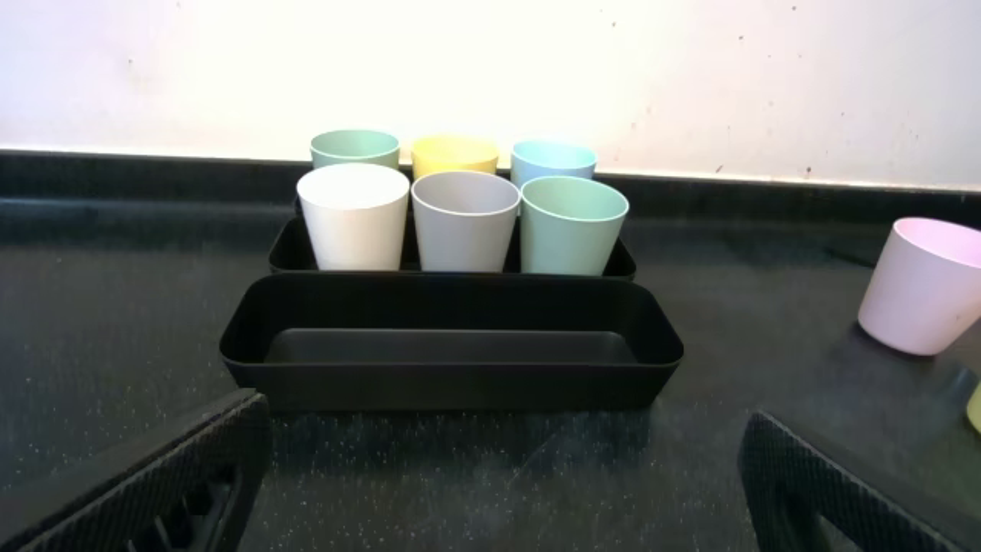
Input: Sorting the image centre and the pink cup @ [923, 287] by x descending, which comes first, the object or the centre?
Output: the object
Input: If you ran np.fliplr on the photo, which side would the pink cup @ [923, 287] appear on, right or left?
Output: left
